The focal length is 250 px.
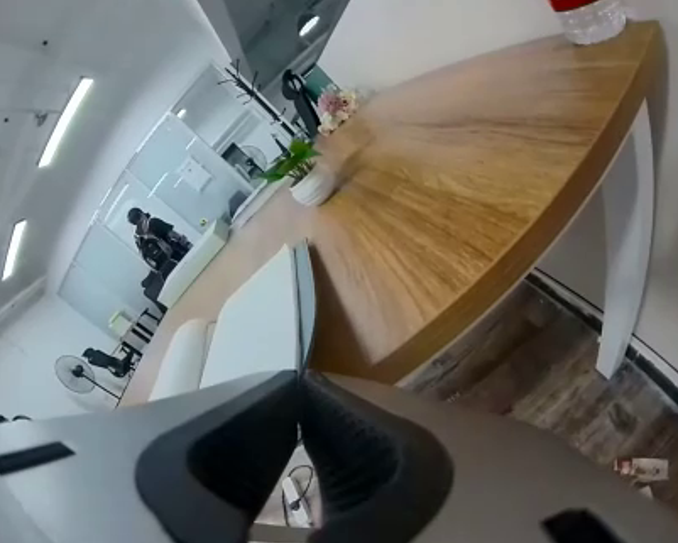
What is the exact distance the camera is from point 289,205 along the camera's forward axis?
1.503 ft

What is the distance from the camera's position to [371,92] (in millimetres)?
664

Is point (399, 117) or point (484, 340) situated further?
point (484, 340)

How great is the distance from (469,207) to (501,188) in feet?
0.07

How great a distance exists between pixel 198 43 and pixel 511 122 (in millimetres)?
4103

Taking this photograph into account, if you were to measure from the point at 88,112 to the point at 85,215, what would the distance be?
1642mm

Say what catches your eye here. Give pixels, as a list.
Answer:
- notebook (252, 323)

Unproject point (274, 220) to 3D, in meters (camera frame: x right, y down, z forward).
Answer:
(-0.121, -0.096, 0.466)

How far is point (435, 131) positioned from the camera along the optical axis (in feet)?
0.78

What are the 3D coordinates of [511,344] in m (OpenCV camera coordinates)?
(0.556, 0.237, 0.757)

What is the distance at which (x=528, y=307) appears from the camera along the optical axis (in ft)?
2.58

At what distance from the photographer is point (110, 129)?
2445 millimetres

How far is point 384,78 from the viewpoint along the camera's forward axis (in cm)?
54.6

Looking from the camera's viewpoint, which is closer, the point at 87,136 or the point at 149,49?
the point at 149,49

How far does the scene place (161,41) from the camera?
2054 mm

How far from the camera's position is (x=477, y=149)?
0.17 m

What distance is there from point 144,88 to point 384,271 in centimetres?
423.0

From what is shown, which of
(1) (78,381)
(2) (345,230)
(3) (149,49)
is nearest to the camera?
(2) (345,230)
